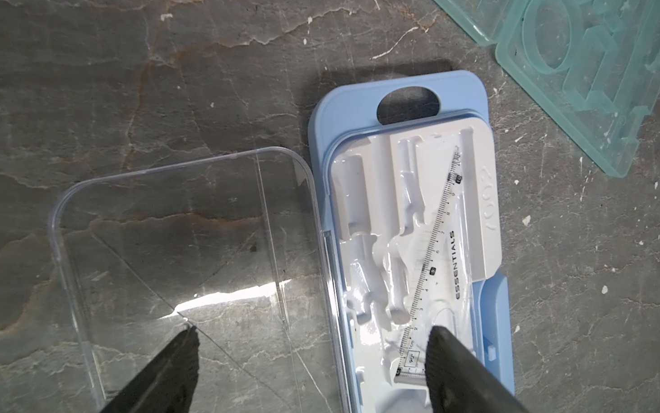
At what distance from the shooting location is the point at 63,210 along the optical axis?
113 millimetres

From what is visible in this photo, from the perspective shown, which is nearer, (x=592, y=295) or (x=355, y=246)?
(x=355, y=246)

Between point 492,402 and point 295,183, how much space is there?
0.345ft

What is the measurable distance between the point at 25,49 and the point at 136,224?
0.234 feet

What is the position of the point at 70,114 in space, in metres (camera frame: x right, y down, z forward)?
(-0.100, -0.033, 0.108)

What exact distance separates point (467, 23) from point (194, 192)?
171 mm

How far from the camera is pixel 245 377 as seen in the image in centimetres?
15.3

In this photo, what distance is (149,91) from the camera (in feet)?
0.38

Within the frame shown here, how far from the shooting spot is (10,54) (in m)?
0.10

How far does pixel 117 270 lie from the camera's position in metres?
0.12

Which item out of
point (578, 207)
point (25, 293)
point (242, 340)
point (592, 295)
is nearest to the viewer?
point (25, 293)

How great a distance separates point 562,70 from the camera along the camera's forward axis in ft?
0.68

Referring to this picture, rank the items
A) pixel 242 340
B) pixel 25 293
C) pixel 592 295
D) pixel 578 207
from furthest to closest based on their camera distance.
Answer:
pixel 592 295, pixel 578 207, pixel 242 340, pixel 25 293

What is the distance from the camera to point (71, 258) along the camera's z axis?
0.381 ft

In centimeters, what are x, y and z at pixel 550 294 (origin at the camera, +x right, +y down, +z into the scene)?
(15.9, 5.8, 23.6)

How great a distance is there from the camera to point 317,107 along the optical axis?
13.5 cm

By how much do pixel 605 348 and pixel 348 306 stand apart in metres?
0.25

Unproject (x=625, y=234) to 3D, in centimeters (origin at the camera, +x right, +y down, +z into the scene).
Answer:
(24.0, 2.0, 26.4)

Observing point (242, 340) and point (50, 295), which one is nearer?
point (50, 295)

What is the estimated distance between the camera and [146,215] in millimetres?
124

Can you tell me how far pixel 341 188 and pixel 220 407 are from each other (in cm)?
11.4

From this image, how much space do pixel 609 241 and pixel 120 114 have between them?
0.34 metres

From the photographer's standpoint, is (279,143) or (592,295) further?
(592,295)
